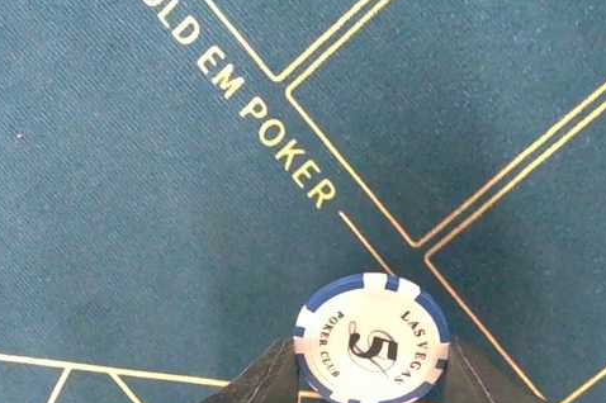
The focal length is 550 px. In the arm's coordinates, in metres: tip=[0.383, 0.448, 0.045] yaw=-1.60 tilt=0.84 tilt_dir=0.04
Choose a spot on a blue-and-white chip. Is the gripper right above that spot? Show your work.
Blue-and-white chip: pixel (370, 327)
Going straight down, the gripper lands at: (374, 349)
Gap right in the picture ≈ 0.000 m
Gap up in the picture ≈ 0.008 m
Picture right, in the arm's axes = (cos(yaw), sin(yaw)) = (cos(-1.60), sin(-1.60)) = (-0.029, -1.000)
Picture up, in the arm's axes = (-sin(yaw), cos(yaw)) = (1.000, -0.029)
Move = gap right × picture right + gap up × picture up = 0.000 × (-0.029, -1.000) + 0.008 × (1.000, -0.029) = (0.008, 0.000) m
Target = tip + move = (0.383, 0.448) + (0.008, 0.000) = (0.391, 0.448) m
Distance to move = √(0.008² + 0.000²) = 0.008 m
Lined up (within 0.02 m)? 0.008 < 0.02, so yes
